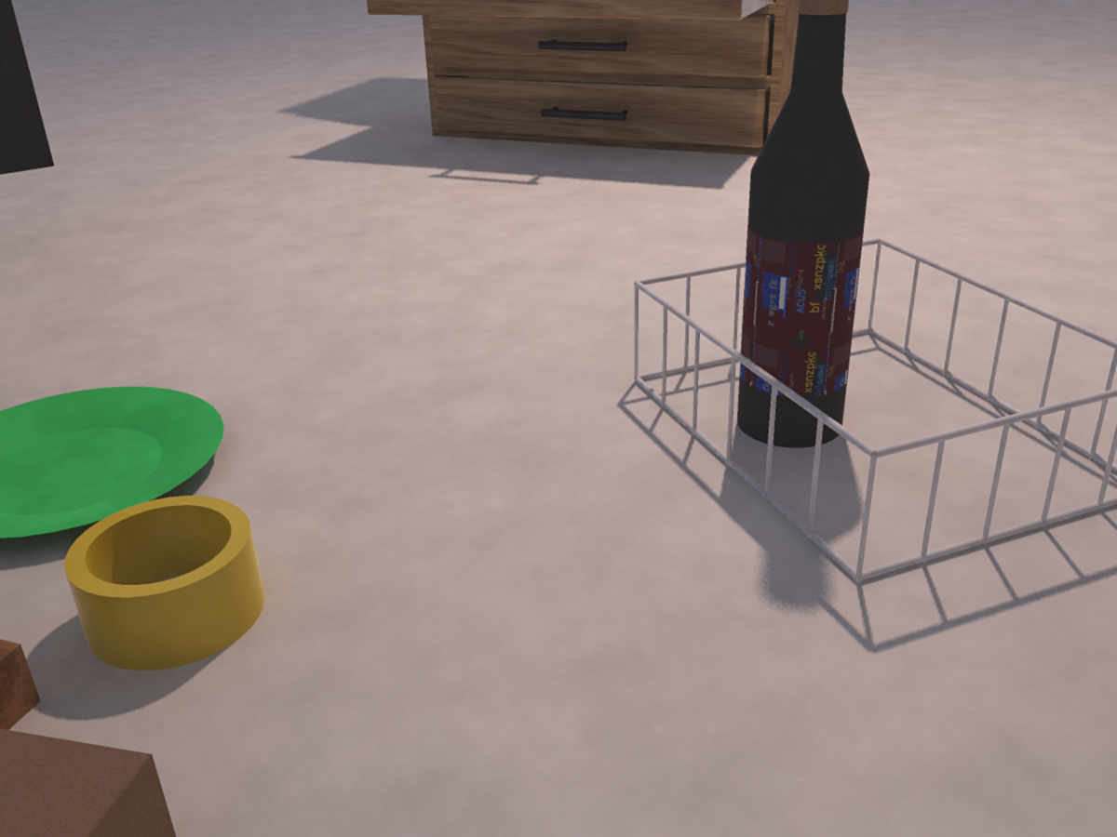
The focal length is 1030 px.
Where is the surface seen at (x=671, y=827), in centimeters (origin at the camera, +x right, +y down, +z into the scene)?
(4.9, 17.5, 44.3)

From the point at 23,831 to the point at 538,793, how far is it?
0.673 feet

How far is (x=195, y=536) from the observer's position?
60.6 centimetres

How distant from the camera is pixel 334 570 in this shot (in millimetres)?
616

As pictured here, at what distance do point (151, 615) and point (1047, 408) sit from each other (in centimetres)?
50.1

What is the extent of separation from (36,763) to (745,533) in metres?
0.400

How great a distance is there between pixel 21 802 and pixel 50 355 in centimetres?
61.5

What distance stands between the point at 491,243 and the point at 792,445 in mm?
539

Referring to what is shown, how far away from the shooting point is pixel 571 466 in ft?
2.347

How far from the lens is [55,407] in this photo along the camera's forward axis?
0.793m

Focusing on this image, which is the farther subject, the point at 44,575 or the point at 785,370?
the point at 785,370

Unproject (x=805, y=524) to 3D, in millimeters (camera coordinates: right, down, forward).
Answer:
(152, 65, 633)

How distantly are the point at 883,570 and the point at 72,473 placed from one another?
0.544m

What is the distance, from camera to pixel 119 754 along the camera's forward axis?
1.348 ft

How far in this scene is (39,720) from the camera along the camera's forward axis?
1.680 ft

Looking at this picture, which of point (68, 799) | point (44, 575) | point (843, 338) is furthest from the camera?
point (843, 338)

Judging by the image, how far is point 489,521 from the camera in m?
0.658

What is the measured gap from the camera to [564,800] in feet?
1.500

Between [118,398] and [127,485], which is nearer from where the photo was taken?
[127,485]

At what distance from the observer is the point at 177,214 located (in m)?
1.302

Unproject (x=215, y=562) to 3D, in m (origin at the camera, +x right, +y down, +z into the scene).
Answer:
(-0.181, 0.076, 0.544)

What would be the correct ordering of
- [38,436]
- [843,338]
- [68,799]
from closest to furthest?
[68,799] < [843,338] < [38,436]

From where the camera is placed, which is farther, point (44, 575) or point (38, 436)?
point (38, 436)
